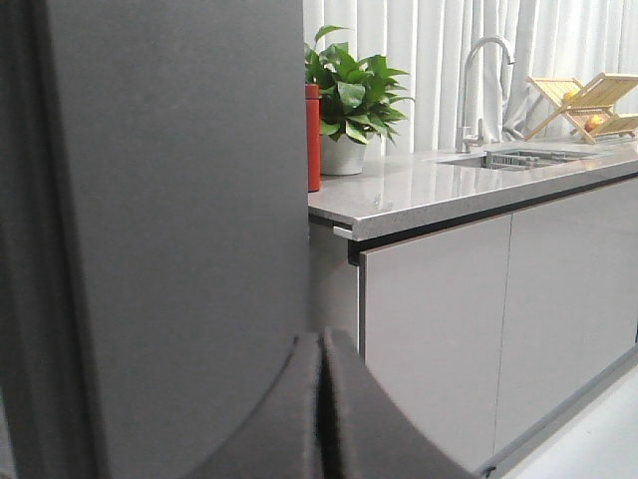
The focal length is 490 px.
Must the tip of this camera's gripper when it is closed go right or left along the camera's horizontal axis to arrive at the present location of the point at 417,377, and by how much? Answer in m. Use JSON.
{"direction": "right", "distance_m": 0.201}

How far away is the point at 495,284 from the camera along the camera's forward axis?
3.895 feet

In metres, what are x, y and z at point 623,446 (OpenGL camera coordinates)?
(1.132, -0.817, -1.848)

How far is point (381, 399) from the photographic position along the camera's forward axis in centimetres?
8.3

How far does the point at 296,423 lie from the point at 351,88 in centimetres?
127.3

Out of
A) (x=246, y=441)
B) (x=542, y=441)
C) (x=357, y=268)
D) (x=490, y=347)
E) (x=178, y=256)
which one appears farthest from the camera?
(x=542, y=441)

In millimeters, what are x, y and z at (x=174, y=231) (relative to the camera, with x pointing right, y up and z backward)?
(-188, -2, -622)

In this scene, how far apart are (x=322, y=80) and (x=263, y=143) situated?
0.618 meters

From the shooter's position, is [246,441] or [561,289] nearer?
[246,441]

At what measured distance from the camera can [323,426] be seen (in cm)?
8.9

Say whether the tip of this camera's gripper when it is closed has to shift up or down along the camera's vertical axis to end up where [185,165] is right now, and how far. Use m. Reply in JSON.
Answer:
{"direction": "up", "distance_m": 0.114}

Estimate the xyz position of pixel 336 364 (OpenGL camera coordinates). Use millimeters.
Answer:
(3, -26, -95)

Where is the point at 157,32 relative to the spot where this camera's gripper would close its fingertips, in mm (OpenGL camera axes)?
(-196, 264, -463)

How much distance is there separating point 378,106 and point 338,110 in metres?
0.178

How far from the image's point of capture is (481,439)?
130.5 cm

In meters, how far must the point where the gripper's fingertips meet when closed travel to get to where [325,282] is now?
0.822

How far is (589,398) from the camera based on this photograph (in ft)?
6.812

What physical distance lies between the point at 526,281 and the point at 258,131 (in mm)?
899

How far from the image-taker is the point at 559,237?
135.7 cm

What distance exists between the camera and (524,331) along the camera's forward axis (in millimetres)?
1345

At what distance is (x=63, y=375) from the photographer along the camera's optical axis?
40.9cm

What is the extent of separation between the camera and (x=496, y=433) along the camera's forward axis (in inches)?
53.61

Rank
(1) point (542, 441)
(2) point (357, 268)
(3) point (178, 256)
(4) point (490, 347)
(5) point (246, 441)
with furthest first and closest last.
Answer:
(1) point (542, 441) → (4) point (490, 347) → (2) point (357, 268) → (3) point (178, 256) → (5) point (246, 441)

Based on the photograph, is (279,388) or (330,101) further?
(330,101)

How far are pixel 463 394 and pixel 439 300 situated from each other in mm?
306

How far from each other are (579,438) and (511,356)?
857 millimetres

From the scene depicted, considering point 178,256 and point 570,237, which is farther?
point 570,237
